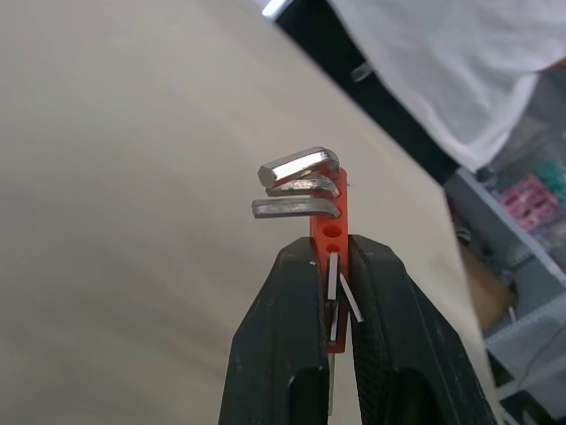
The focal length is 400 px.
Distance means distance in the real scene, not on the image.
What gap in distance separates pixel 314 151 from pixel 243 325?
0.043m

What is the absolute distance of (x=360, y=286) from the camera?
0.077 metres

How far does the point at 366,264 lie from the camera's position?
3.09 inches

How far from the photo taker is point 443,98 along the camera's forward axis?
1.897 ft

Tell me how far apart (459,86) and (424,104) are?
2.13 inches

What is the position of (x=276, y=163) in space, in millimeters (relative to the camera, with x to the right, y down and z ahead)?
(-1, -11, 91)

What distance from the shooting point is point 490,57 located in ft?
1.751

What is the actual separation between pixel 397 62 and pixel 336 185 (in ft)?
1.820

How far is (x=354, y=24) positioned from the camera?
58.5cm

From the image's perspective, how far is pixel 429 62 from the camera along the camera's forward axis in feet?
1.848

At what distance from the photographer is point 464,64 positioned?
1.790 feet

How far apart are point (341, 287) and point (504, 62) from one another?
0.578 metres

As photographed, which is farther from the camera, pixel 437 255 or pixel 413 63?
pixel 413 63

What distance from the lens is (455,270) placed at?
15.53 inches

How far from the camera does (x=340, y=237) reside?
89 millimetres

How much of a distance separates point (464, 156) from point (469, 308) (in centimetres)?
34.3

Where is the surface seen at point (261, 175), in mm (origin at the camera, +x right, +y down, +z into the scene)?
(-5, -8, 92)

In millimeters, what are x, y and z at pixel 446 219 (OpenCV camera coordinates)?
(228, 9, 543)
